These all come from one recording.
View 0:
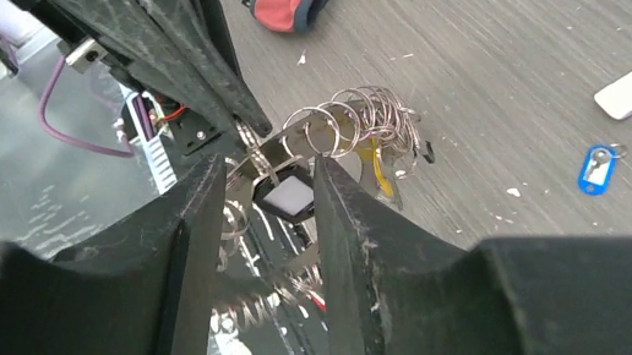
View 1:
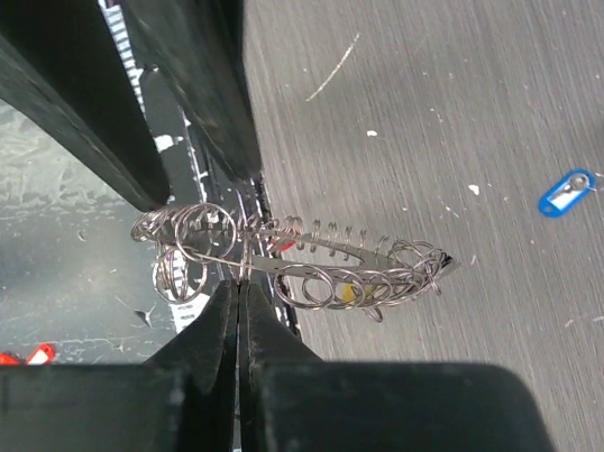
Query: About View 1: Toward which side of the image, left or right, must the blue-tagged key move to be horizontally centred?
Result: left
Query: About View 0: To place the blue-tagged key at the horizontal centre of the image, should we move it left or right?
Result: left
